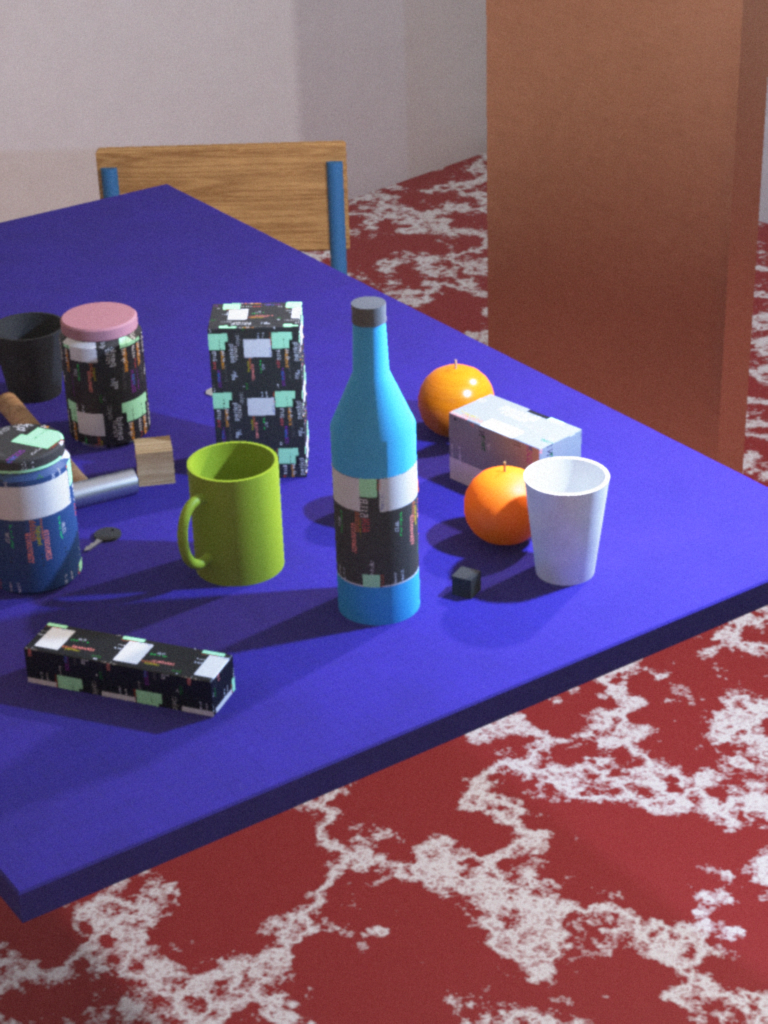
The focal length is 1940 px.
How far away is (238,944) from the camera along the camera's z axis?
9.028 ft

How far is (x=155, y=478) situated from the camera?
6.692ft

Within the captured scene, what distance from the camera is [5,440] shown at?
1817mm

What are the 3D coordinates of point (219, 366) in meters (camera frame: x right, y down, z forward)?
(-0.168, -0.149, 1.989)

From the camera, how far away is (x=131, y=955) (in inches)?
107.78

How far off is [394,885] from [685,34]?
1483 millimetres

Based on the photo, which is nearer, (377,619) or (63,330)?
(377,619)

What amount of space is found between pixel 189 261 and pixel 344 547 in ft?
3.22

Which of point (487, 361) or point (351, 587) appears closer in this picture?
point (351, 587)

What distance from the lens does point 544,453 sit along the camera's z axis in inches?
75.85

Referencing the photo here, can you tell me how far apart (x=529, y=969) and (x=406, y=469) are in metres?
1.19

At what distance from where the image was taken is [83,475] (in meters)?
2.02

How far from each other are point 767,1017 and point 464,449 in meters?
1.04

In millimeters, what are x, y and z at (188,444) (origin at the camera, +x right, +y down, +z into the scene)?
(-214, -74, 2128)

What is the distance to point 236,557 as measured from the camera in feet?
6.02

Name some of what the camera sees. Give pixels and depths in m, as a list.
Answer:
- mug [233,514]: 1.813 m
- key [104,537]: 1.937 m

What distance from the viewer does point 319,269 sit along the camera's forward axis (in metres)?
2.59

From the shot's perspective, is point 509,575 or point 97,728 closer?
point 97,728
